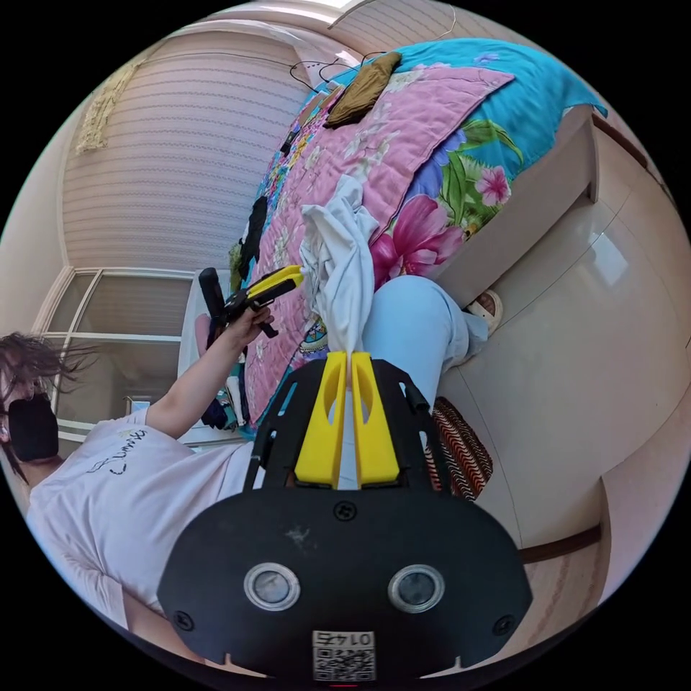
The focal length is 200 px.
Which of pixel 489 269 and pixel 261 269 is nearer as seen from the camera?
pixel 489 269

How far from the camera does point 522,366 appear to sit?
0.488 m

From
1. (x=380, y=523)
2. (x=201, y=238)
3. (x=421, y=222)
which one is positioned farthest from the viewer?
(x=201, y=238)

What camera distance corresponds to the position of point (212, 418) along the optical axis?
3.087ft

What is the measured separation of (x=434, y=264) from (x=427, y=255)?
0.76 inches

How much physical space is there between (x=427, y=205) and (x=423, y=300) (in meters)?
0.139

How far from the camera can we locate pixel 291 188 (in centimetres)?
59.5

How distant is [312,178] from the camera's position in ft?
1.589

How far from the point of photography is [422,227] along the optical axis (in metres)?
0.251

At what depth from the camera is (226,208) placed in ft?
4.691

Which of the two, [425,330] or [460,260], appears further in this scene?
[460,260]

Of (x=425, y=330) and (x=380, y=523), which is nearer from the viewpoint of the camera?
(x=380, y=523)

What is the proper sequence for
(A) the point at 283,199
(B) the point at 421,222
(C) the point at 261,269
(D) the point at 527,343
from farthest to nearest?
1. (C) the point at 261,269
2. (A) the point at 283,199
3. (D) the point at 527,343
4. (B) the point at 421,222

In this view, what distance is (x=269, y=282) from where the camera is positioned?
33.7 cm

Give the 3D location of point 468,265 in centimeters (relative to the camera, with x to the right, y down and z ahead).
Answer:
(25.0, -18.0, 35.2)

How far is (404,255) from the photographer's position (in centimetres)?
29.3

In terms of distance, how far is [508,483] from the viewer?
19.00 inches

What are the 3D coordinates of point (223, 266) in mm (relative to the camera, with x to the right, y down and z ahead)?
(-1427, -994, 1954)

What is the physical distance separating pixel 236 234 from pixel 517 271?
231.8cm

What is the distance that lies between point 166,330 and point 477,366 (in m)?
2.368

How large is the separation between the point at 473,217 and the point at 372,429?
0.319 meters

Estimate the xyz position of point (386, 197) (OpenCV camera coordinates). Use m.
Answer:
(0.060, -0.241, 0.256)

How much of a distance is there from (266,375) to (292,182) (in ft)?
2.462
